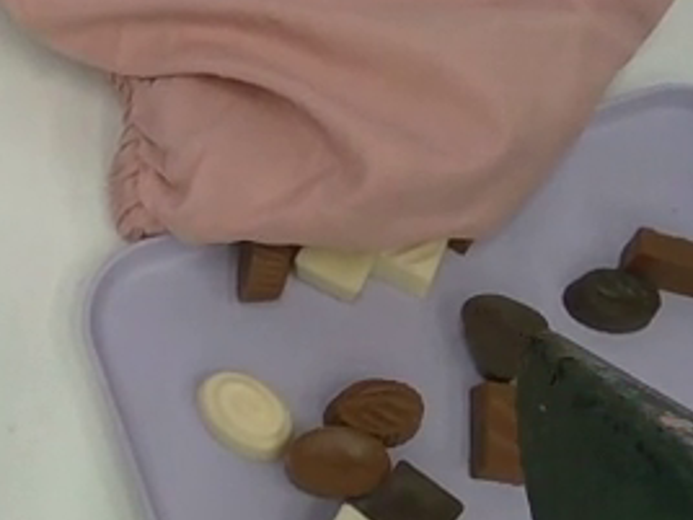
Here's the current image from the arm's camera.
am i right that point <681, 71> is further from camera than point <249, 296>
Yes
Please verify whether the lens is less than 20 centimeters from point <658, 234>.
No
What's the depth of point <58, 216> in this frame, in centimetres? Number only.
43.2
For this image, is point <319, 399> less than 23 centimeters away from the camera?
No
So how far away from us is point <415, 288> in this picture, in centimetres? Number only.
44.2
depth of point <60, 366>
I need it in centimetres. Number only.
40.6
